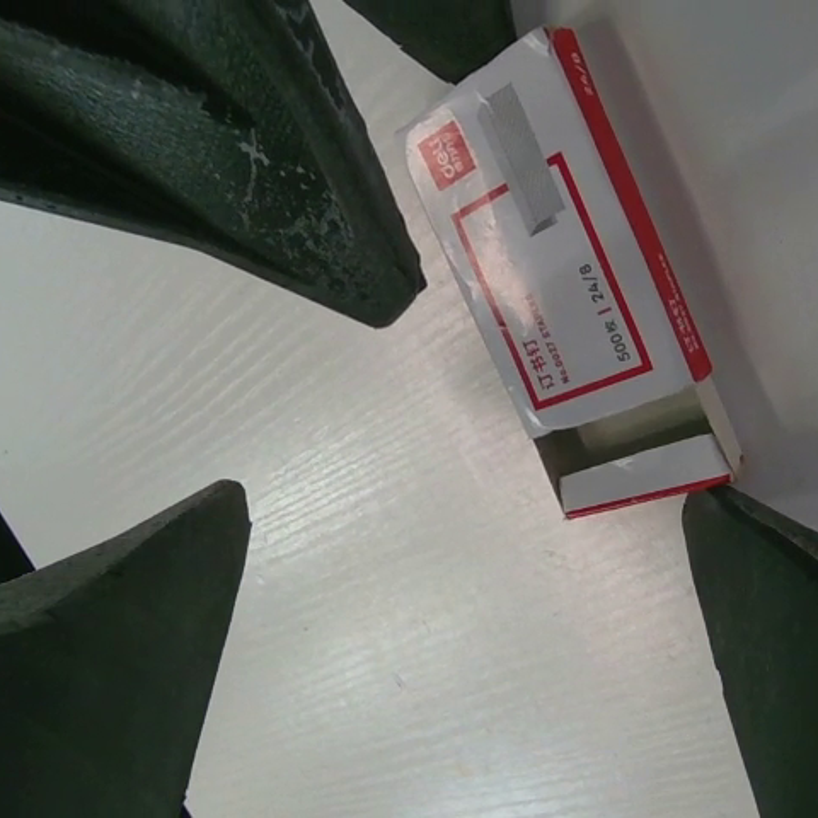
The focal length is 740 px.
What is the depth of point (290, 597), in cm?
22.8
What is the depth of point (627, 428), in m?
0.147
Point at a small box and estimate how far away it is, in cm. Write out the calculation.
Location: (581, 307)
Endpoints: (479, 72), (664, 496)
Span in pixels = sqrt((664 - 479)^2 + (496 - 72)^2) = 463 px
Actual span: about 8.7 cm
Depth = focal length * actual span / span in pixels = 740 * 8.7 / 463 = 13.9 cm
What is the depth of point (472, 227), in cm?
14.3
